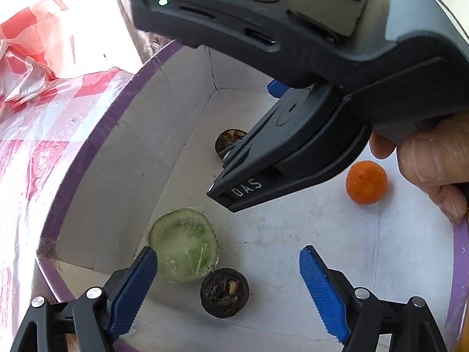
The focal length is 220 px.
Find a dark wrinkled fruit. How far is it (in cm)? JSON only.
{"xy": [223, 294], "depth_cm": 15.2}
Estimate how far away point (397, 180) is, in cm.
20.2
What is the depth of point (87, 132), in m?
0.134
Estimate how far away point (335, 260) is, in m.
0.179
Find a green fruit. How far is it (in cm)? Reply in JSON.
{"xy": [183, 240], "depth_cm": 17.0}
